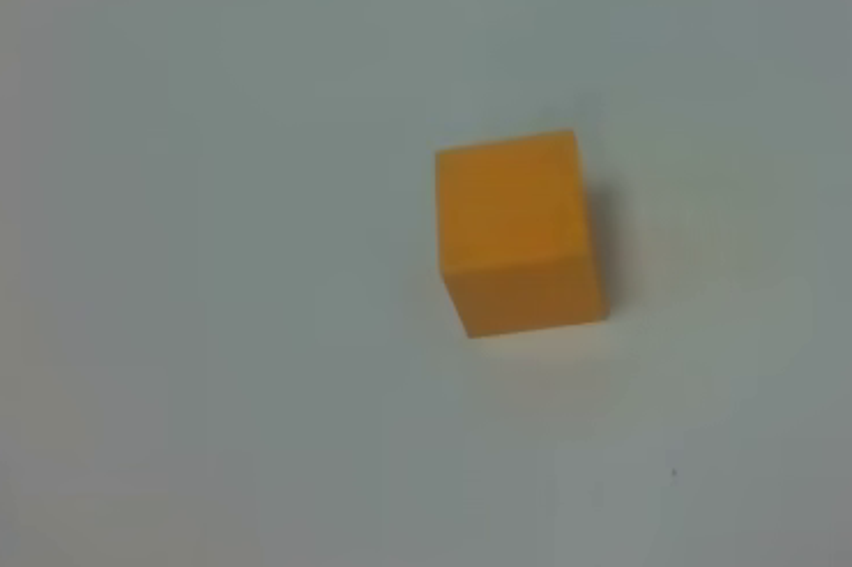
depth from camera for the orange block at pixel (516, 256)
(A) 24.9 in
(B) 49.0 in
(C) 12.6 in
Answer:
C
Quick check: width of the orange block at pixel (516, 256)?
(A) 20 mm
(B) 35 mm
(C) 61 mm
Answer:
B
